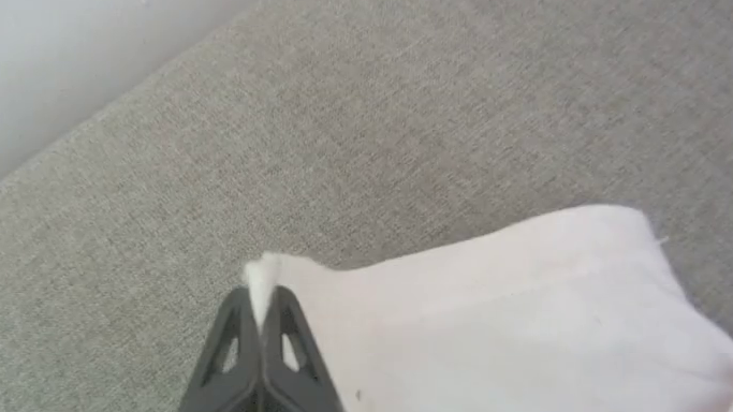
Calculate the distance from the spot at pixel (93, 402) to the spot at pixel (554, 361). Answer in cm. 12.7cm.
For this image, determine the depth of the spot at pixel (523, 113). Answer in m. 0.180m.
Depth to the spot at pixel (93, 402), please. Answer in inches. 5.2in.
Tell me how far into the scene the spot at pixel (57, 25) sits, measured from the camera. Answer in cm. 26.0cm.
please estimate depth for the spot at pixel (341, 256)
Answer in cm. 15.6cm.
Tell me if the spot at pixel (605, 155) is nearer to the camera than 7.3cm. No.
